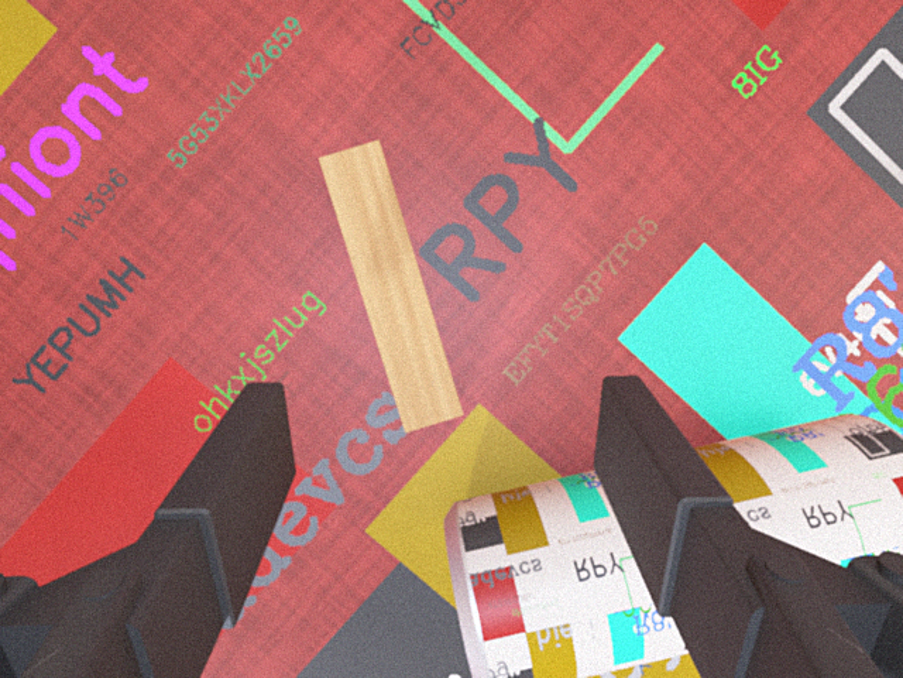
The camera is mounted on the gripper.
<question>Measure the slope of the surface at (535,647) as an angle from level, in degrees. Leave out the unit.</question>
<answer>6</answer>
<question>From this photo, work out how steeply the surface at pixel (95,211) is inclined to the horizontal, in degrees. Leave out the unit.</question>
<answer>0</answer>
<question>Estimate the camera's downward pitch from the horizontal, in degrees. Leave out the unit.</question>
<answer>86</answer>
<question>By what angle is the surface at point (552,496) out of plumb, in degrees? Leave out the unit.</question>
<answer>12</answer>
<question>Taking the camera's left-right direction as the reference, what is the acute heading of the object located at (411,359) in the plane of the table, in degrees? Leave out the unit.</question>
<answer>73</answer>
